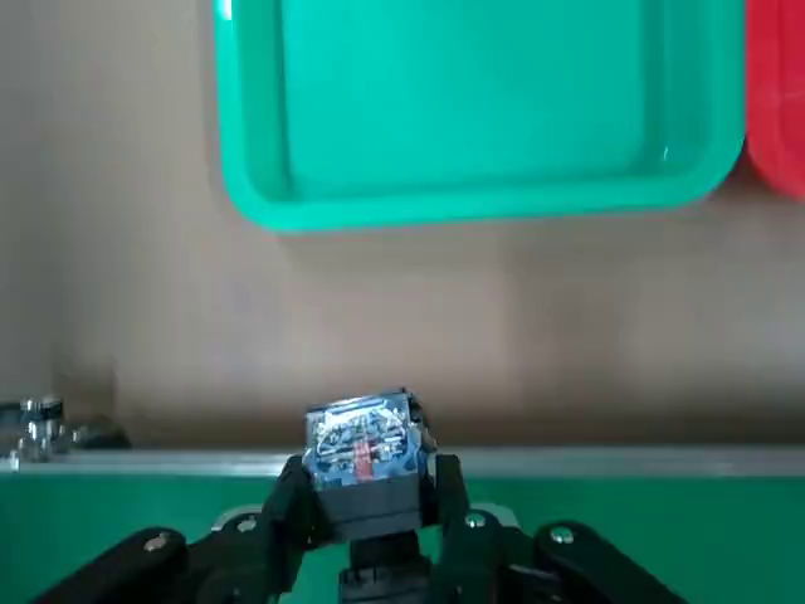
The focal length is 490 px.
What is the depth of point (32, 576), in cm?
25.0
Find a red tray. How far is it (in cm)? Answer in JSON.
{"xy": [775, 44], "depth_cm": 22.8}
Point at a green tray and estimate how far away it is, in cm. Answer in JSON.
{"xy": [390, 112], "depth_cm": 28.1}
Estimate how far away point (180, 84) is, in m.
0.30
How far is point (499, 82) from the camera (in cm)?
27.1
